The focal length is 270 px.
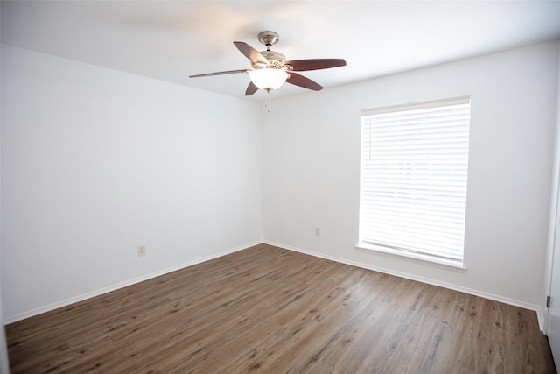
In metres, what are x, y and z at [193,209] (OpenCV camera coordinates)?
(-1.20, 0.32, 3.77)

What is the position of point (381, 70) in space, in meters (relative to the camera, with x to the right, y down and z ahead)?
(1.14, -1.31, 3.06)

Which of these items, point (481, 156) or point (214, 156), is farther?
point (214, 156)

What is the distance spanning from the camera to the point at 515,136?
2.54 metres

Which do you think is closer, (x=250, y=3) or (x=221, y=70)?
(x=250, y=3)

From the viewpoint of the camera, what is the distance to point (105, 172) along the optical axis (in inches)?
116

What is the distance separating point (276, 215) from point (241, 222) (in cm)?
61

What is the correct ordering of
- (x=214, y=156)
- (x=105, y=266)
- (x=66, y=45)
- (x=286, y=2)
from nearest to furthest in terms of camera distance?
(x=286, y=2)
(x=66, y=45)
(x=105, y=266)
(x=214, y=156)

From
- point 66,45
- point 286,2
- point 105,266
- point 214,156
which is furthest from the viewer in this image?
point 214,156

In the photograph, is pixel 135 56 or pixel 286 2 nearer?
pixel 286 2

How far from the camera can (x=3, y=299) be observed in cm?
237

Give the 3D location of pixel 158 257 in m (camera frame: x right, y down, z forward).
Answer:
(-1.53, 0.89, 3.43)

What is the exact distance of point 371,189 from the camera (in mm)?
3559

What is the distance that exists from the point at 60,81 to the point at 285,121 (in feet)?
9.16

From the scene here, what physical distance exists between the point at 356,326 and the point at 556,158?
7.02ft

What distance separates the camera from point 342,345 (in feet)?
6.84

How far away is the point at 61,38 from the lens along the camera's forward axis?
7.36 ft

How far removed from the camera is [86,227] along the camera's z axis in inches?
111

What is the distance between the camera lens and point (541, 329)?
87.6 inches

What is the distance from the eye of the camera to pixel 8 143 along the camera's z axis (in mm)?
2373

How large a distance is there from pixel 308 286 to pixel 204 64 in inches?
105

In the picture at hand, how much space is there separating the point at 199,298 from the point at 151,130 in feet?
6.69

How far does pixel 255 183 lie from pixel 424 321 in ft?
10.2
